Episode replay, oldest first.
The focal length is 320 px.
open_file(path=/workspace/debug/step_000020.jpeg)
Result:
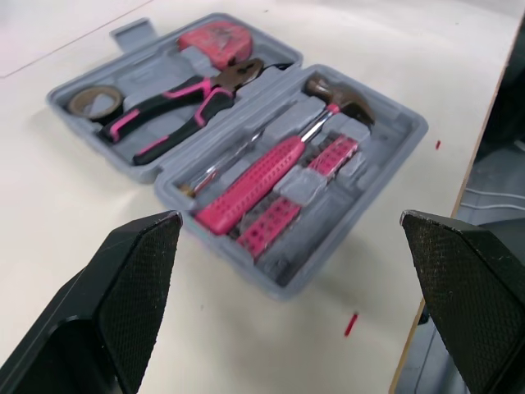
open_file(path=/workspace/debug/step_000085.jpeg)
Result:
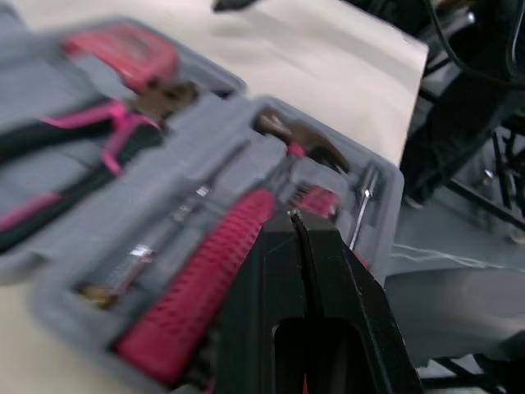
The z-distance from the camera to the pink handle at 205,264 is 13.8cm.
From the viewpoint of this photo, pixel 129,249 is 13.2cm away.
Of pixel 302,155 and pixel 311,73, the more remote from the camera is pixel 311,73.
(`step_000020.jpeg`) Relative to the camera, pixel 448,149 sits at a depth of 29.0cm.
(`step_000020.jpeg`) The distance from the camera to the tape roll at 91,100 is 26.2cm.
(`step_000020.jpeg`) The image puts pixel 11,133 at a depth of 24.9cm.
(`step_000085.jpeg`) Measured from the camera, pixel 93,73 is 19.8cm away.
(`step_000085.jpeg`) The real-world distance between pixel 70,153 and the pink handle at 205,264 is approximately 8.6cm.
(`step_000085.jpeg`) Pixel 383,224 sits 20.6cm from the camera.
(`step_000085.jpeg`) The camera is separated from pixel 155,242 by 13.6cm.
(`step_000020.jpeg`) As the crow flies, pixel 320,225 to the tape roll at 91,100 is 20.9cm.
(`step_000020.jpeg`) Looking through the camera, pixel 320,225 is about 21.7cm away.
